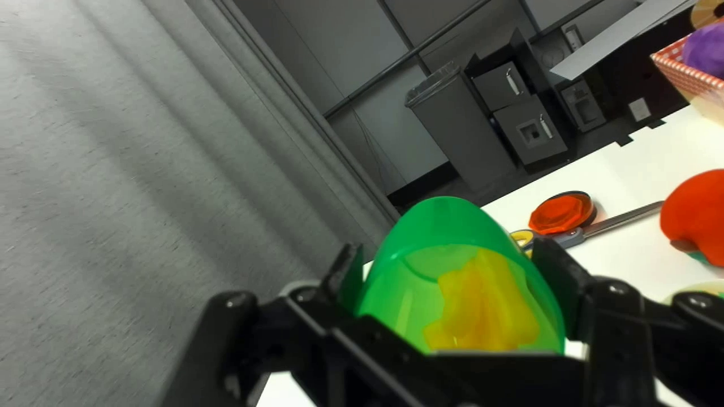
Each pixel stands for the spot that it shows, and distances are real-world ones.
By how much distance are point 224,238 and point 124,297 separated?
374 millimetres

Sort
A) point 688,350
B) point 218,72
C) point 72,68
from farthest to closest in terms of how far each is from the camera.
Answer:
1. point 218,72
2. point 72,68
3. point 688,350

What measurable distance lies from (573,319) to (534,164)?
7.830 feet

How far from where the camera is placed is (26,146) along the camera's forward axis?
1.07m

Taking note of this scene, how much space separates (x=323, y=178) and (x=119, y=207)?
969mm

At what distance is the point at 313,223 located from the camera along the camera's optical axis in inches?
68.49

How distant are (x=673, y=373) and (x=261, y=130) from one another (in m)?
1.85

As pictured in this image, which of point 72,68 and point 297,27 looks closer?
point 72,68

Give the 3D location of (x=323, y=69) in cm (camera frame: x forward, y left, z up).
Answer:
(302.1, 29.5, 98.8)

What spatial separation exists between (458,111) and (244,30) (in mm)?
1268

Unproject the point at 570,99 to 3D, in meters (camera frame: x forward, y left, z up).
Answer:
(2.185, -1.091, 0.556)

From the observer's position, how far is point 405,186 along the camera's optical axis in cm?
316.0

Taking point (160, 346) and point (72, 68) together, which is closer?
point (160, 346)

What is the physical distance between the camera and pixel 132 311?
1.04 m

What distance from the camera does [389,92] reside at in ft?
9.59

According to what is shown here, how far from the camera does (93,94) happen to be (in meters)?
1.30

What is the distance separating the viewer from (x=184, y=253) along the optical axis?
48.70 inches

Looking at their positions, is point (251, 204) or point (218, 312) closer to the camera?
point (218, 312)

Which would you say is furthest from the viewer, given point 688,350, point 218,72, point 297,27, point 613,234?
point 297,27

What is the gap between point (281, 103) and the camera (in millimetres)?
2089

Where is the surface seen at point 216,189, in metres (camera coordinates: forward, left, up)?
(1.466, 0.521, 0.055)

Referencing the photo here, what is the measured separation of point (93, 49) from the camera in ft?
4.58

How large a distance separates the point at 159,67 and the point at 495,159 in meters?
1.82
